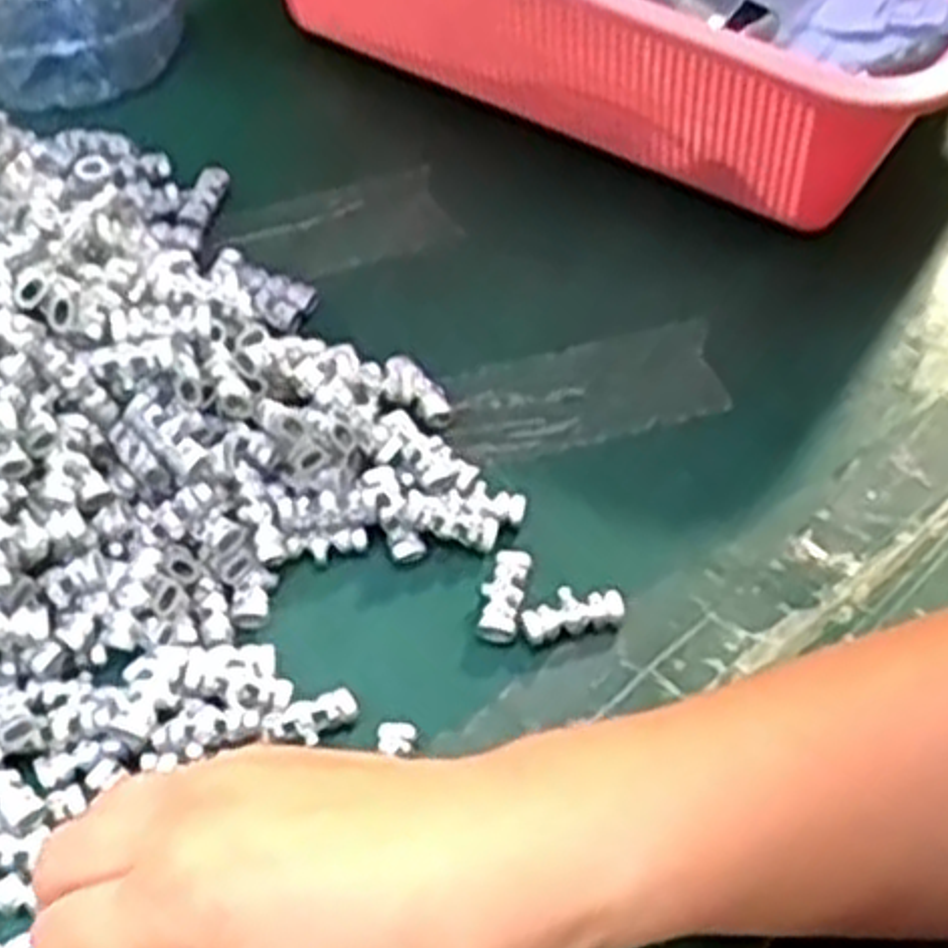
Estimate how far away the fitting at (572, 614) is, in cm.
40.7
